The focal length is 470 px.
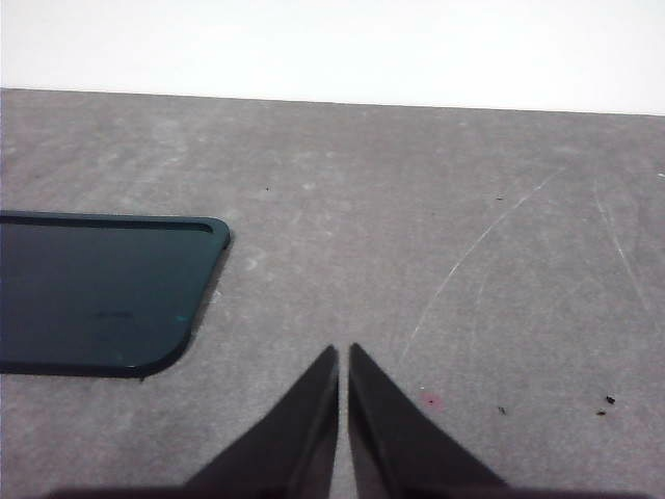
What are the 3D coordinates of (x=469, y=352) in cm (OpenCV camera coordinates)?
(7.7, 6.3, 28.3)

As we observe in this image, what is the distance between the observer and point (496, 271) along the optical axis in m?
0.353

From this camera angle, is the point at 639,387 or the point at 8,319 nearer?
the point at 639,387

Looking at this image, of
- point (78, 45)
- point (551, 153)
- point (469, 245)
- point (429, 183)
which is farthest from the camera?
point (78, 45)

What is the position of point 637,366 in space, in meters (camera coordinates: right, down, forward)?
(0.176, 0.070, 0.279)

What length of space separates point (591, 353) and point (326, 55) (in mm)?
521

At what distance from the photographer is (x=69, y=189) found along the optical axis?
1.435 feet

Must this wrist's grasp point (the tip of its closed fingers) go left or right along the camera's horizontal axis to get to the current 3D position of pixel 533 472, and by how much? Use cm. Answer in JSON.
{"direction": "right", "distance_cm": 8.9}

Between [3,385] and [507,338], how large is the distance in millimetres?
289

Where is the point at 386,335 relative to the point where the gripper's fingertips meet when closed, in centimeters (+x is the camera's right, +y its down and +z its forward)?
(2.7, 2.5, 16.9)

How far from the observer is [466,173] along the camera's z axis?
1.639 feet

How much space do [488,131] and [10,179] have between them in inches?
21.19

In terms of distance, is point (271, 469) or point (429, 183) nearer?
point (271, 469)

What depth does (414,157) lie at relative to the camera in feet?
1.738

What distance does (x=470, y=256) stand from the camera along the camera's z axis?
1.214ft

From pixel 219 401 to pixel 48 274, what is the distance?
172mm

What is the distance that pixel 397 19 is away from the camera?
0.622 m

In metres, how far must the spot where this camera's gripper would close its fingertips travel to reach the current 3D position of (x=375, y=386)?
0.027

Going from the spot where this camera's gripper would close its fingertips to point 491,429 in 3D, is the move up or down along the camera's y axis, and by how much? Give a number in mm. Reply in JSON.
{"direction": "down", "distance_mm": 63}

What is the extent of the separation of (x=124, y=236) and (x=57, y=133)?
10.83 inches

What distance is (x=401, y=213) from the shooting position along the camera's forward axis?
0.423 meters

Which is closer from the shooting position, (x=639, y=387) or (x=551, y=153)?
(x=639, y=387)

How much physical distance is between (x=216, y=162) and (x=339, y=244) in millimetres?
201

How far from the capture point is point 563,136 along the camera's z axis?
602 millimetres

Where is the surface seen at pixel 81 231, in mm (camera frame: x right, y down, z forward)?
(-206, -13, 374)

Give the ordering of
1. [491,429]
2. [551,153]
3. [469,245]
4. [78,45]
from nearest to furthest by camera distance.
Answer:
[491,429], [469,245], [551,153], [78,45]

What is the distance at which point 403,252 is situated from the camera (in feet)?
1.217
